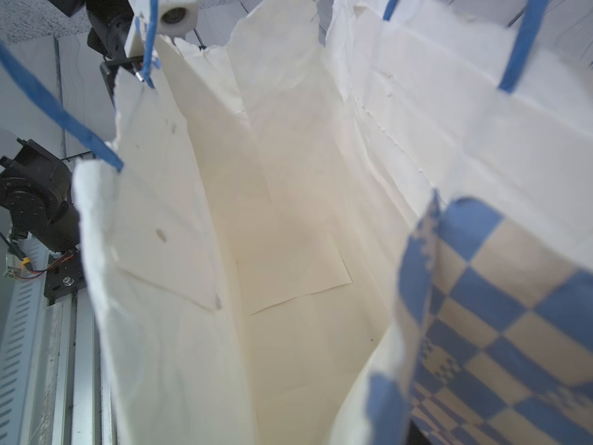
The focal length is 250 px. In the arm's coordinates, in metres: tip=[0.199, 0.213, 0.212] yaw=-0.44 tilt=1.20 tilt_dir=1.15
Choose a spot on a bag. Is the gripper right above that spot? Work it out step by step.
Bag: at (288, 146)
Spot straight below the gripper: (294, 442)
Gap right in the image ~ 0.002 m
Gap up in the image ~ 0.197 m
Image right, in the arm's axes = (cos(yaw), sin(yaw)) = (cos(-0.44), sin(-0.44)) = (0.905, -0.426)
Image up, in the arm's axes = (-sin(yaw), cos(yaw)) = (0.426, 0.905)
Move = gap right * image right + gap up * image up = 0.002 * (0.905, -0.426) + 0.197 * (0.426, 0.905) = (0.086, 0.177) m
Target = tip + move = (0.199, 0.213) + (0.086, 0.177) = (0.285, 0.390) m
Distance to move = sqrt(0.086**2 + 0.177**2) = 0.197 m
Lined up (within 0.02 m)? 0.197 >= 0.02, so no
